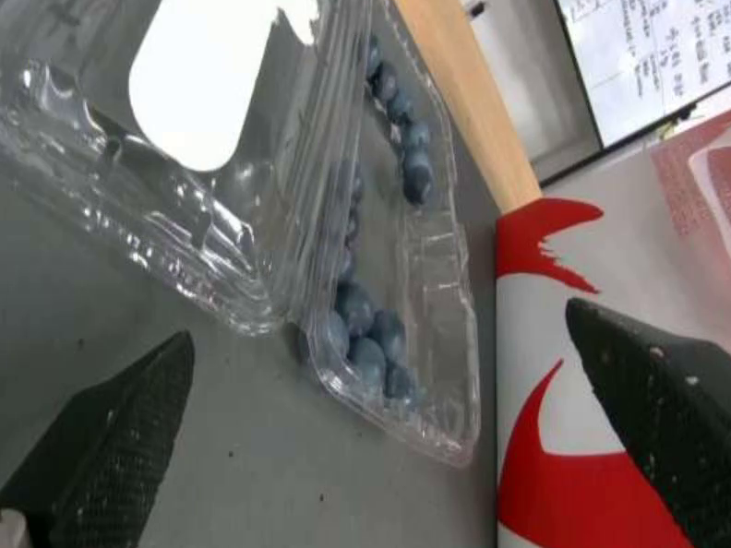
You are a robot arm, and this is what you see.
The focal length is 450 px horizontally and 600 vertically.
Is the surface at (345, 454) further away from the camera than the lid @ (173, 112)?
Yes.
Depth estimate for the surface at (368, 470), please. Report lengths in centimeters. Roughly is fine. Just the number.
19
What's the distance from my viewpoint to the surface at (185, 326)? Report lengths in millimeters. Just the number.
136
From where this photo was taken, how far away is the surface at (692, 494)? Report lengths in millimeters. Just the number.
82
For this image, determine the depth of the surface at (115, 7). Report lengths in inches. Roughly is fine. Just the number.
6
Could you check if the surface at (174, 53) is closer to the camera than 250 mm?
Yes.
